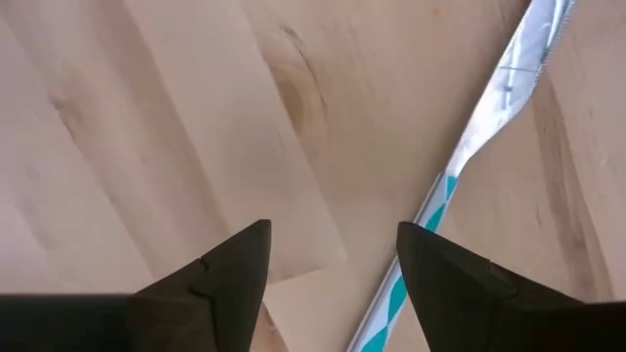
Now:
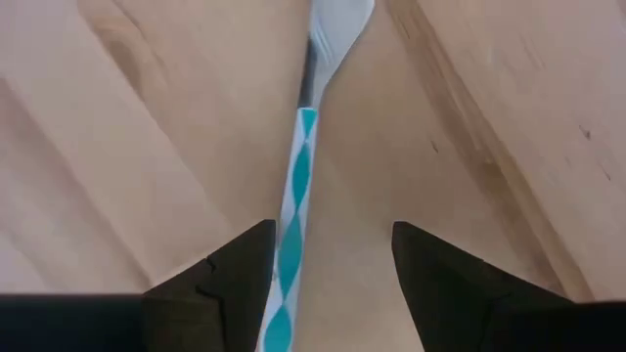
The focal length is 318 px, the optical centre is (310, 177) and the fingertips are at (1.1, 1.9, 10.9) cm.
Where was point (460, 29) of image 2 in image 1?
[586, 135]
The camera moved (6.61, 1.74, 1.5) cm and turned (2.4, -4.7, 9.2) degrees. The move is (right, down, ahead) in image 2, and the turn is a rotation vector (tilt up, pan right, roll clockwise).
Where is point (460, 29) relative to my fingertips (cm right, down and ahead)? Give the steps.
In image 1: (586, 135)
Lens distortion: small
Without the rotation = (586, 135) rotated by (-2.4, 4.7, -9.2) degrees = (622, 97)
Shift in x = 622 - 460 = 162 px
Pixels from centre = 622 - 310 = 312 px
Depth = (focal length * move right - pixels from centre * move ahead) / shift = (318 * 6.61 - 312 * 1.5) / 162 = (2101.98 - 468) / 162 = 1633.98 / 162 = 10.1 cm
Right of the camera = (x - centre x) * depth / focal length = (460 - 310) * 10.1 / 318 = 4.8 cm
Down from the camera = (y - centre y) * depth / focal length = (29 - 177) * 10.1 / 318 = -4.7 cm
Offset = (right, down, depth) - fingertips = (4.8, -4.7, 10.1) - (1.1, 1.9, 10.9) = (3.7, -6.6, -0.8) cm
Would the fingertips close on that exact spot? no
